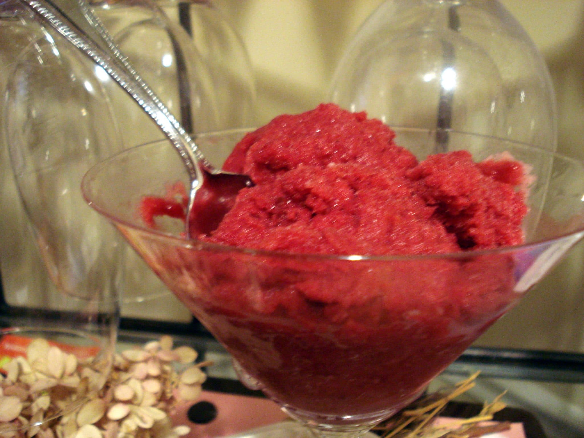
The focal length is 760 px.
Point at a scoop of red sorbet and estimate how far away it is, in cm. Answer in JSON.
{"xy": [365, 192], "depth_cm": 16.2}
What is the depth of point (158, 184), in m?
0.197
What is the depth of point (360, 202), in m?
0.161
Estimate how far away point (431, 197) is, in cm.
16.7
